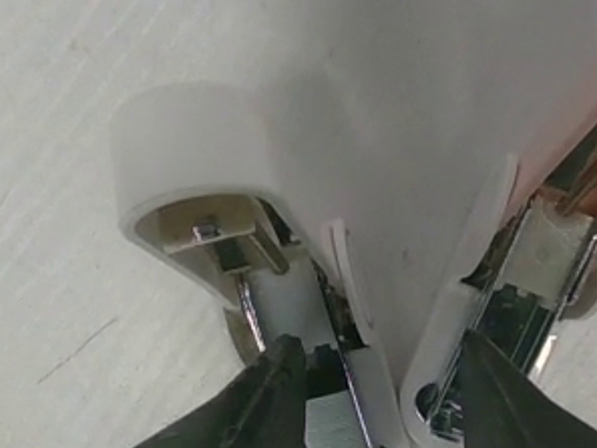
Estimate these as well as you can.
What's the distance from my viewpoint to pixel (425, 129)? Give it in centimetres.
Answer:
16.3
How far does pixel (208, 155) lie from the point of view of this shot? Give it in centimetres.
Answer:
9.8
How much distance lies between pixel (109, 159) and pixel (473, 408), point to point? Give it in centimetres.
Answer:
9.4
Which of the two, pixel (473, 408) or pixel (159, 418), is further from the camera?
Answer:
pixel (159, 418)
